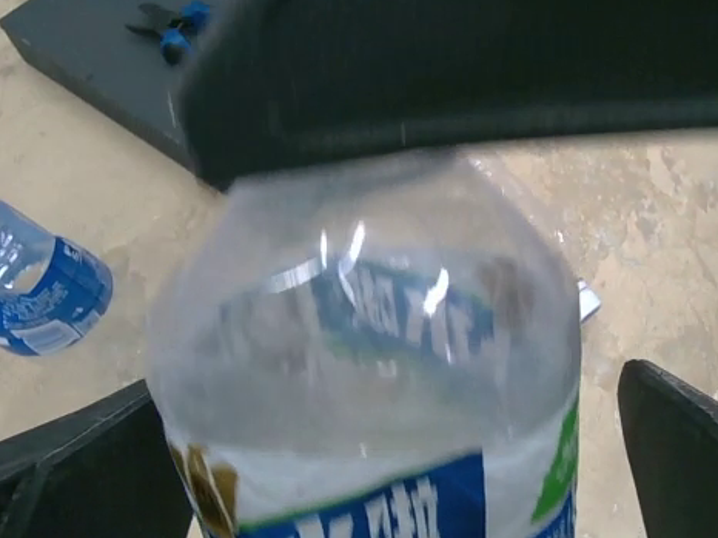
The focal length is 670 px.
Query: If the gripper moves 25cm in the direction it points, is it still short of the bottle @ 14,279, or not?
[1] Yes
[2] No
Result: 2
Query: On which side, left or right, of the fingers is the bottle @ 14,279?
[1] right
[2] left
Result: 2
